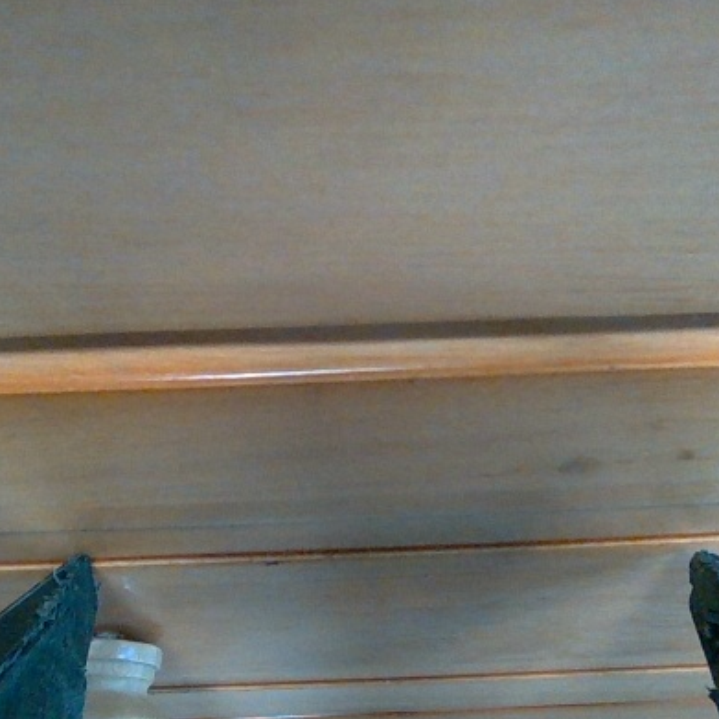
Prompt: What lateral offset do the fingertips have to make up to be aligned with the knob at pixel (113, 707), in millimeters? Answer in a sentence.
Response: The left-right offset of the knob at pixel (113, 707) with respect to the end effector is 40 millimeters left.

